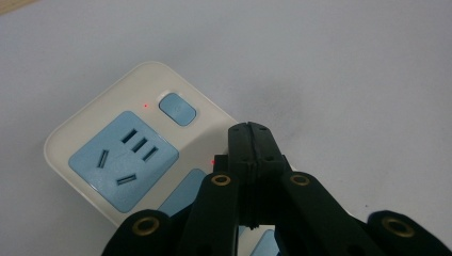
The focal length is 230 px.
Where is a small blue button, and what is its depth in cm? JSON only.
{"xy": [177, 108], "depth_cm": 11.6}
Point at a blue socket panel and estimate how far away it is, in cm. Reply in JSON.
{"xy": [124, 160], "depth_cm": 10.1}
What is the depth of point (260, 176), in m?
0.080
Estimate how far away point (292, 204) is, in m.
0.065
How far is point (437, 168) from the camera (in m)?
0.170
